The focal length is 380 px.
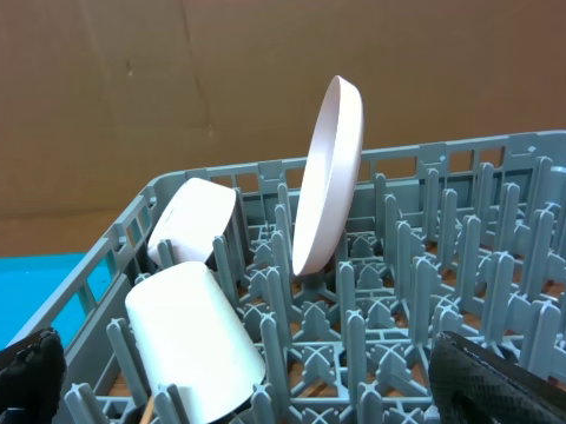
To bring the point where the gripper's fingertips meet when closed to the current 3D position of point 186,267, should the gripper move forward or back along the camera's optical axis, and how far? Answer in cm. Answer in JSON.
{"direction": "forward", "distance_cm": 16.0}

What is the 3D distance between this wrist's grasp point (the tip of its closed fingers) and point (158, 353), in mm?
152

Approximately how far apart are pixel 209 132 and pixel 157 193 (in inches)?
6.69

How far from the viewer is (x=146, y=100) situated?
1.860 feet

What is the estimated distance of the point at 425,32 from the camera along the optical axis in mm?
515

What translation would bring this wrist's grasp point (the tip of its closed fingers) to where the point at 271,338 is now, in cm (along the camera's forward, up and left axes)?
(14.9, -4.6, -0.2)

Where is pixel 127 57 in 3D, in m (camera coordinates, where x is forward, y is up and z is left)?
(0.539, 0.228, 0.228)

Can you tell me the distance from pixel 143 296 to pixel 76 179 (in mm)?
499

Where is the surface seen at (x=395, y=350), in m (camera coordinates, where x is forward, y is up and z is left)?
(0.304, -0.107, -0.086)

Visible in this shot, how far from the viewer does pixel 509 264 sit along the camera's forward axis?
0.27 m

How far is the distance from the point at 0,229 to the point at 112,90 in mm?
352

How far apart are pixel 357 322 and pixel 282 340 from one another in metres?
0.09

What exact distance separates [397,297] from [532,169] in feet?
0.79

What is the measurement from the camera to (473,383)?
82 millimetres

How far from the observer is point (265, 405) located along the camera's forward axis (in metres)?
0.20

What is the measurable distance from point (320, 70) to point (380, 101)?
0.10m

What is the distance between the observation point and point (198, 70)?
54.4 centimetres

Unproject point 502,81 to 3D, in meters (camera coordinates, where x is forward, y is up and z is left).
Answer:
(0.542, 0.176, -0.295)

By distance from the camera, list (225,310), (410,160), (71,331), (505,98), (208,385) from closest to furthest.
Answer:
1. (208,385)
2. (225,310)
3. (71,331)
4. (410,160)
5. (505,98)

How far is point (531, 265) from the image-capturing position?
0.34 meters

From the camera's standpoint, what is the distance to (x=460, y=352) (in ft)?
0.28

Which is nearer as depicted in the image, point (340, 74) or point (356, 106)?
point (356, 106)

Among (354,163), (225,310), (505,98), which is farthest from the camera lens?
(505,98)

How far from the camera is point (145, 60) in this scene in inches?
21.28

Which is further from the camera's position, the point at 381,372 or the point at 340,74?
the point at 340,74

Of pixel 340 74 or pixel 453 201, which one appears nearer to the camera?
pixel 453 201

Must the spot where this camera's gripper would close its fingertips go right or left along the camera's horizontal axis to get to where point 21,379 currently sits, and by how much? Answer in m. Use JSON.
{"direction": "left", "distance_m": 0.044}
